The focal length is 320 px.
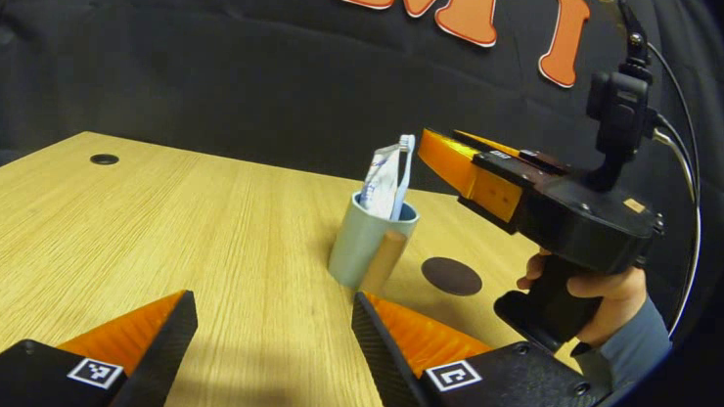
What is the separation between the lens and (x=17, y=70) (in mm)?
302

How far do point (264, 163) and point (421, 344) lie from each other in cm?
59.5

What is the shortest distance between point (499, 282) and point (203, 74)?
67.1cm

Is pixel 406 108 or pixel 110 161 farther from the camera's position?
pixel 406 108

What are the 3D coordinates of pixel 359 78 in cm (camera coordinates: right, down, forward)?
(0.6, -28.1, 58.5)

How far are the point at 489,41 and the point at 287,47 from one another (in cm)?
46.6

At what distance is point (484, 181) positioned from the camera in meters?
0.21

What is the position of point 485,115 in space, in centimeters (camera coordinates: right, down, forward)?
(32.2, -22.8, 71.5)

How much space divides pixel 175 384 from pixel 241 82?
0.57 metres

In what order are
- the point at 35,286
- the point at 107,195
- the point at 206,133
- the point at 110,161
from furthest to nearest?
the point at 206,133 > the point at 110,161 > the point at 107,195 > the point at 35,286

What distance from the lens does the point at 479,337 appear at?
31.9cm

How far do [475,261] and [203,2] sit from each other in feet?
2.35

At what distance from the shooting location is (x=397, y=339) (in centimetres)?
11.6

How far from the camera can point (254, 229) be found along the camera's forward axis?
1.318ft

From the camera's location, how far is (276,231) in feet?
1.36

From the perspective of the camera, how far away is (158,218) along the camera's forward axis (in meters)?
0.34

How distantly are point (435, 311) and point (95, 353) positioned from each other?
1.125ft

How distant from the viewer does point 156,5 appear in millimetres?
382

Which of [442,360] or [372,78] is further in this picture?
[372,78]

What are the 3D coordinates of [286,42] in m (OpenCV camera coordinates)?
(-0.129, -0.345, 0.507)

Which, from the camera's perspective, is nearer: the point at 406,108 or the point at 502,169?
the point at 502,169

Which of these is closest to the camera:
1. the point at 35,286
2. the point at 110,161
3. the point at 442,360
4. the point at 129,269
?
the point at 442,360

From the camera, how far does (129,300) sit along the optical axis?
0.690ft
